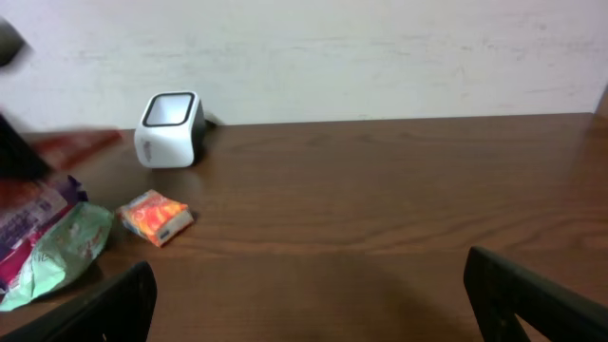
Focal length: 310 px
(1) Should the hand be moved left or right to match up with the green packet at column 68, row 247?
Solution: left
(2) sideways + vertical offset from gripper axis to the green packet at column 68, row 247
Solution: left by 9.1 inches; down by 4.9 inches
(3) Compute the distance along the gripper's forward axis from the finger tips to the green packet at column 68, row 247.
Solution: approximately 6.7 inches
